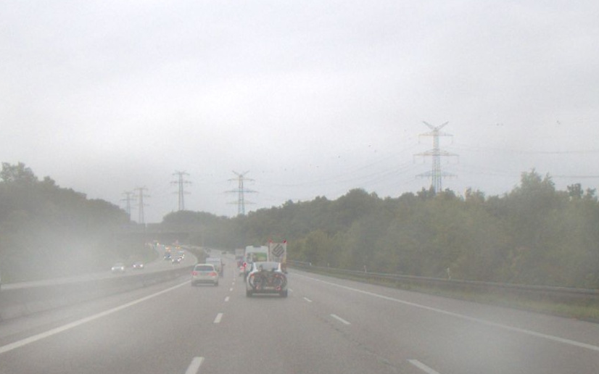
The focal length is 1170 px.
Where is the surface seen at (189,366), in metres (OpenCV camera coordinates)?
(-1.66, 2.58, 17.47)

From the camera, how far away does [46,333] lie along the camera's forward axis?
2538 centimetres

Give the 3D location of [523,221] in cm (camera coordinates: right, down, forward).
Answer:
(1120, 169, 5915)

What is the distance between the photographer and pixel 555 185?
6025 cm

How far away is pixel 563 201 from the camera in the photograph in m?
59.8

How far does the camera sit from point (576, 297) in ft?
141

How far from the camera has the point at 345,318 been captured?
33.3 m

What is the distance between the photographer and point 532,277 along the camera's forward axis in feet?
190

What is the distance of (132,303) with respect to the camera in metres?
43.9

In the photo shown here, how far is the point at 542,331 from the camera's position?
88.6 feet

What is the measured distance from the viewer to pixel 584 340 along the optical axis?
23826 millimetres

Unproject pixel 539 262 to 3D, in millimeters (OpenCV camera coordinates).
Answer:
(11732, 3508, 57675)
